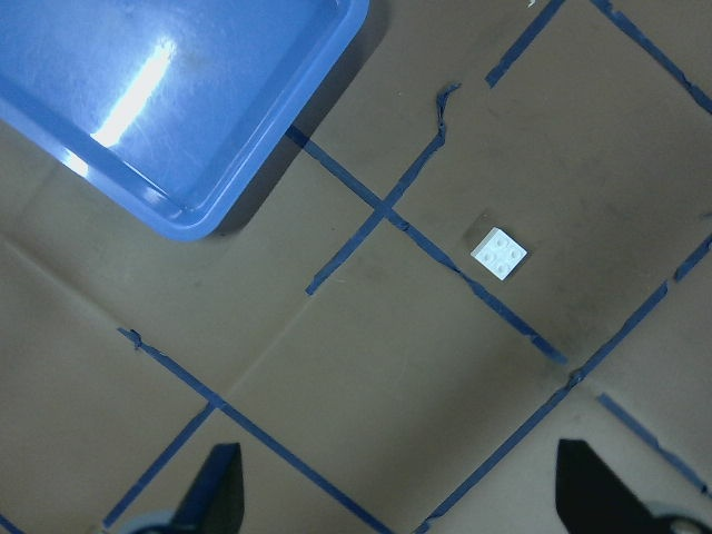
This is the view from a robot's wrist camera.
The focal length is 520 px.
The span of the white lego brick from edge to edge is 3.4 centimeters.
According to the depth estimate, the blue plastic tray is 43.8 centimeters from the camera.
